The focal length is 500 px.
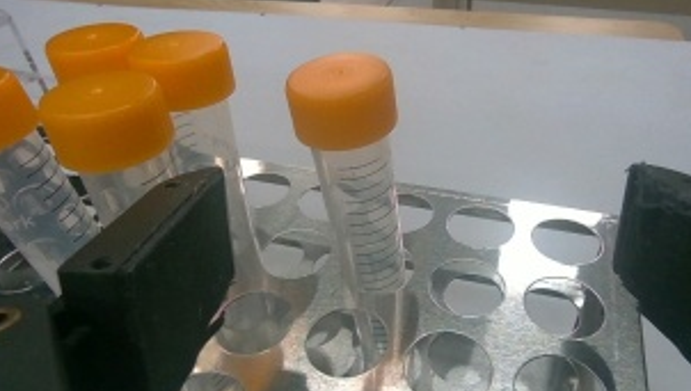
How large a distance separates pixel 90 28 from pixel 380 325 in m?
0.099

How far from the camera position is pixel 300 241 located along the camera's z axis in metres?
0.142

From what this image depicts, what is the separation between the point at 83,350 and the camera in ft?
0.220

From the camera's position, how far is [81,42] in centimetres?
11.7

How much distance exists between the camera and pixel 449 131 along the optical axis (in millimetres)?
315

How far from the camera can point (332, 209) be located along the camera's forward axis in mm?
110

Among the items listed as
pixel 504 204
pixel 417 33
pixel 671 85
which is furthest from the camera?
pixel 417 33

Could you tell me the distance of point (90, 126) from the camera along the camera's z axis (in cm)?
8.9

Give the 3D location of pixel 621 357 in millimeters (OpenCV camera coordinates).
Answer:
(60, 36, 103)

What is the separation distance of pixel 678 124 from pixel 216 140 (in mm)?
302

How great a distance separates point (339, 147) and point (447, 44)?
0.357 meters

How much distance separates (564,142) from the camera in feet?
0.968

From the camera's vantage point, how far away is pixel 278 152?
12.30 inches

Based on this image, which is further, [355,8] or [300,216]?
[355,8]

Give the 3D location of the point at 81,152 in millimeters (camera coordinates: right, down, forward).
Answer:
(-46, -8, 91)

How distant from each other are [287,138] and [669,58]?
0.999 ft

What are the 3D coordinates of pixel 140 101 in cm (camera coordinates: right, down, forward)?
(-3.6, -1.7, 9.2)

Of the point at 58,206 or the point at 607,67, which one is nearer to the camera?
the point at 58,206

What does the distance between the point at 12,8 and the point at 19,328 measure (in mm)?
661

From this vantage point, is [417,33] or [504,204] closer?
[504,204]

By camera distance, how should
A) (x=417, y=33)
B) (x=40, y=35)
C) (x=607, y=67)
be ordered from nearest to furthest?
(x=607, y=67) → (x=417, y=33) → (x=40, y=35)

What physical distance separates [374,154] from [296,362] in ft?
0.162

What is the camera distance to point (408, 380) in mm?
106
